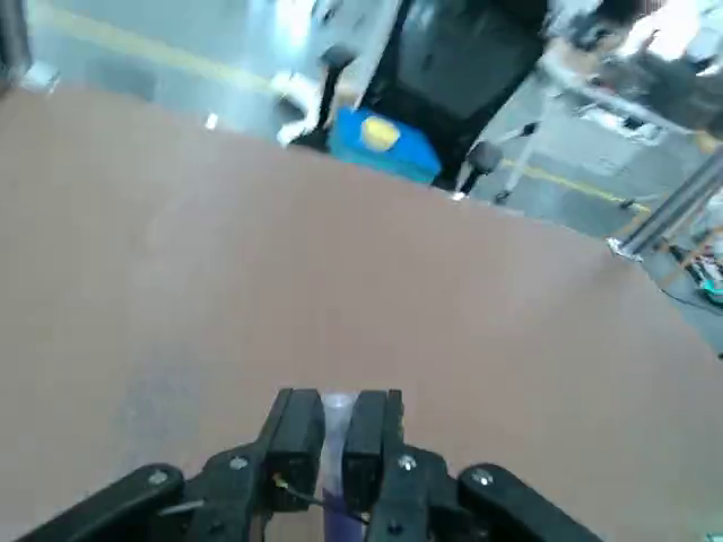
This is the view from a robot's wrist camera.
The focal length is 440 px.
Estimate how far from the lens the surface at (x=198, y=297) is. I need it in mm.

469 mm

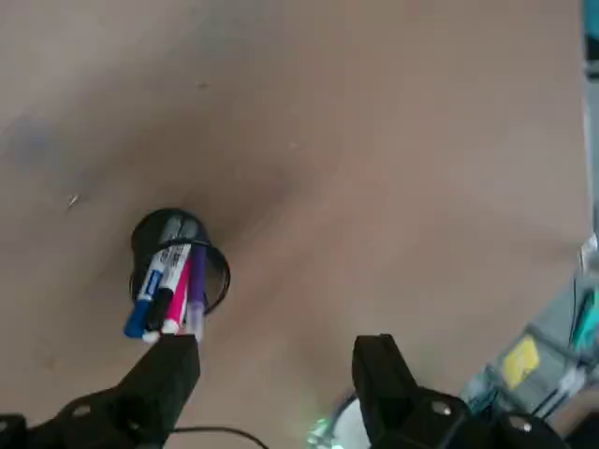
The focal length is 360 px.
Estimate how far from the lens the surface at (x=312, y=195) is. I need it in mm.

472 mm

